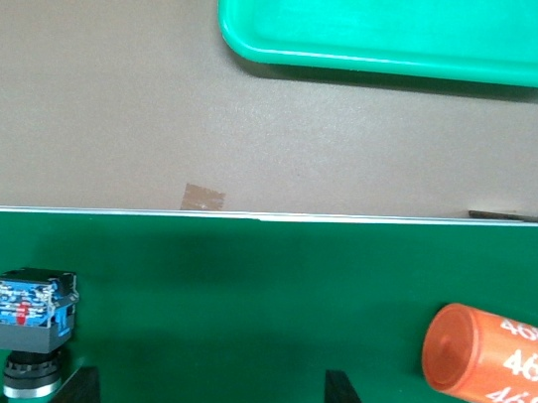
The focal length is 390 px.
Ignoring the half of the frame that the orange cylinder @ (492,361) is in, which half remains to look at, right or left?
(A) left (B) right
A
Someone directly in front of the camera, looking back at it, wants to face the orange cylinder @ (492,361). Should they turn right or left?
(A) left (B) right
A
